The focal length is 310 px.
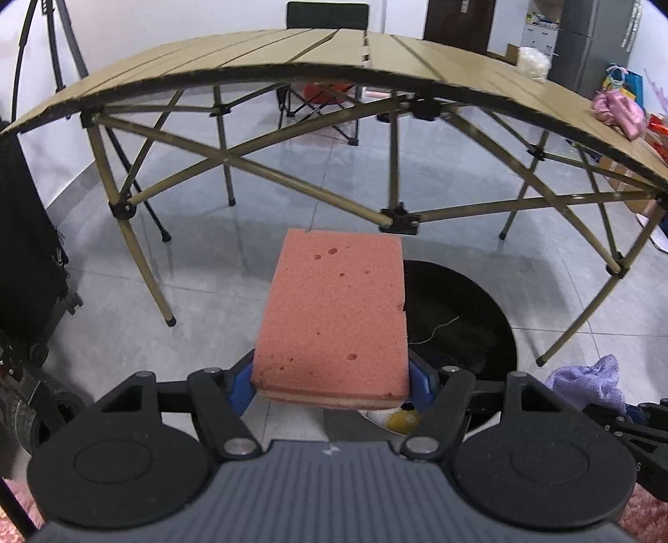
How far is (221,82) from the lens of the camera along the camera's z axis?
201mm

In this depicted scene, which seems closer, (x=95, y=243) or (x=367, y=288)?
(x=367, y=288)

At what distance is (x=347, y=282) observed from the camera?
15.2 centimetres

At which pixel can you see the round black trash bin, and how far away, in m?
(467, 309), 0.375 m

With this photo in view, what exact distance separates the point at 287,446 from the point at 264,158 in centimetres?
114.0

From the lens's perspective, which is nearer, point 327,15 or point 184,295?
point 184,295

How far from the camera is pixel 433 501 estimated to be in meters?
0.04

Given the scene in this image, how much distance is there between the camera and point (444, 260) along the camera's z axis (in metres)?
0.77

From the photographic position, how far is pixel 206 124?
1308 mm

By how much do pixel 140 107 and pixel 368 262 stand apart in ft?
1.47

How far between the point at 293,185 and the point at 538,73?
47.2cm

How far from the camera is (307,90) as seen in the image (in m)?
1.38

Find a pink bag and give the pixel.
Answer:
(617,111)

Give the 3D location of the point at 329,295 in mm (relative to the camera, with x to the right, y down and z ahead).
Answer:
(-2, 7, 147)

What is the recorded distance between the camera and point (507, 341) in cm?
31.0

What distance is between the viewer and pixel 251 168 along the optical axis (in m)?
0.31

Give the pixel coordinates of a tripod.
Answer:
(53, 52)

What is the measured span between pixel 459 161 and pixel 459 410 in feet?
4.26

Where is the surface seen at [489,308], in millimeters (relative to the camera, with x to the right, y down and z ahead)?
(188, 34, 343)

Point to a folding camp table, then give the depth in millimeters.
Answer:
[292, 54], 222 millimeters

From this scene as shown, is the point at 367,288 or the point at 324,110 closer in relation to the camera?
the point at 367,288

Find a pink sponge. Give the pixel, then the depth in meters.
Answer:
[334,317], 0.138 meters
